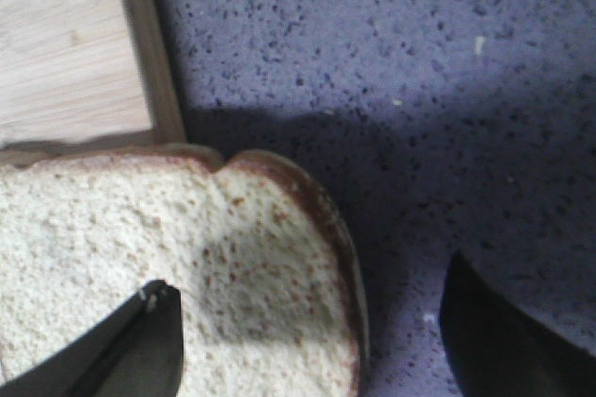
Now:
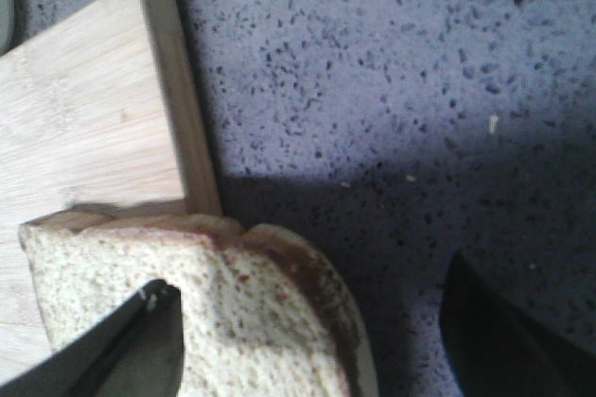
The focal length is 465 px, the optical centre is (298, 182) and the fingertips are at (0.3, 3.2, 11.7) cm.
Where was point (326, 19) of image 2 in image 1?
out of view
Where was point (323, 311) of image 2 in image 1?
[325, 226]
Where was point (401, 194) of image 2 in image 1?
[386, 118]
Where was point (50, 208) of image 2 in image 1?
out of view
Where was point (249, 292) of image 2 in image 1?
[243, 215]
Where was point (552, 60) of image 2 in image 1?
out of view
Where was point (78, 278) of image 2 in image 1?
[24, 220]
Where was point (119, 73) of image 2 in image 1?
out of view
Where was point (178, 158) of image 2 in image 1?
[144, 84]
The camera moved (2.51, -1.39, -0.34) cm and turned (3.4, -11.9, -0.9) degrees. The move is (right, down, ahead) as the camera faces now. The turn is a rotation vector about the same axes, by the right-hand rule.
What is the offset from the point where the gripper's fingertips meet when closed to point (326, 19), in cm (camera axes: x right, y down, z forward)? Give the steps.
Match in image 1: out of view, so can't triangulate
Depth by eye ≈ 14.0 cm
Right of the camera = (x − centre x) × depth / focal length = (326 − 298) × 14.0 / 465 = 0.8 cm
Down from the camera = (y − centre y) × depth / focal length = (19 − 182) × 14.0 / 465 = -4.9 cm
From the fingertips = (right, down, depth) − fingertips = (0.8, -4.9, 14.0) − (0.3, 3.2, 11.7) = (0.5, -8.1, 2.3) cm
Would the fingertips close on that exact spot? no
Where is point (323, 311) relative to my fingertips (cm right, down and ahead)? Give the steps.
Match in image 1: (325, 226)
Lens distortion: small
Without the rotation = (325, 226) rotated by (-3.4, 11.9, 0.9) degrees = (424, 257)
Shift in x = 424 − 323 = 101 px
Pixels from centre = 424 − 298 = 126 px
Depth = (focal length × move right − pixels from centre × move ahead) / shift = (465 × 2.51 − 126 × (-0.34)) / 101 = (1167.15 − (-42.84)) / 101 = 1209.99 / 101 = 12.0 cm
Right of the camera = (x − centre x) × depth / focal length = (323 − 298) × 12.0 / 465 = 0.6 cm
Down from the camera = (y − centre y) × depth / focal length = (311 − 182) × 12.0 / 465 = 3.3 cm
From the fingertips = (right, down, depth) − fingertips = (0.6, 3.3, 12.0) − (0.3, 3.2, 11.7) = (0.3, 0.1, 0.3) cm
Would the fingertips close on that exact spot? yes
